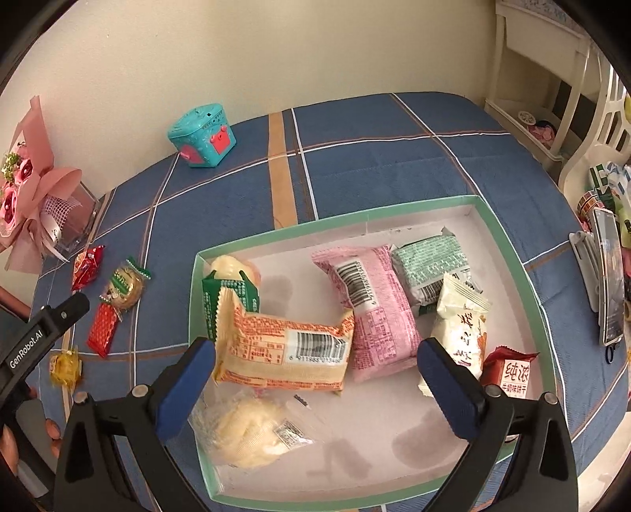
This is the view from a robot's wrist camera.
measured depth of point <210, 246> - 26 centimetres
measured depth of point <345, 169> - 28 centimetres
measured depth of point <146, 347> - 22 centimetres
measured depth of point <307, 69> - 32 centimetres
measured depth of point <294, 412> - 17 centimetres
measured depth of point <131, 203> - 35 centimetres
